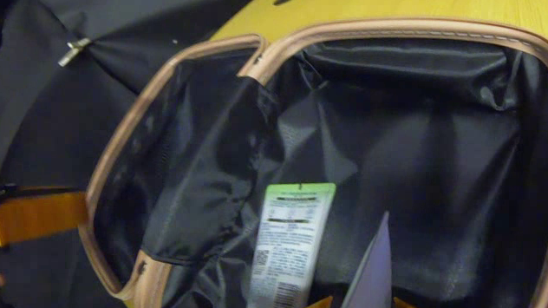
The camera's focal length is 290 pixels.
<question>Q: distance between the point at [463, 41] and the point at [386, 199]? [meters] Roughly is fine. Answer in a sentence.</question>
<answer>The direct distance between the point at [463, 41] and the point at [386, 199] works out to 0.12 m.</answer>
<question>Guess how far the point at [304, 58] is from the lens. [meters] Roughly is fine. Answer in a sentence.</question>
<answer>The range from the camera to the point at [304, 58] is 0.20 m.</answer>
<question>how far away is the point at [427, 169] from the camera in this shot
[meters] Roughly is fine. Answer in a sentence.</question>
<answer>The camera sees the point at [427, 169] at a depth of 0.14 m.</answer>
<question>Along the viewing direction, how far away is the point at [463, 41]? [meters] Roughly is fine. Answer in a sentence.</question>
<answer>The point at [463, 41] has a depth from the camera of 0.12 m.</answer>
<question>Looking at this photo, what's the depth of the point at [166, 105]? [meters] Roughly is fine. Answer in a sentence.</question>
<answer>The distance from the camera to the point at [166, 105] is 0.32 m.</answer>
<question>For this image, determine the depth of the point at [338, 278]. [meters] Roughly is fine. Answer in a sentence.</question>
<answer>Looking through the camera, the point at [338, 278] is about 0.14 m away.</answer>
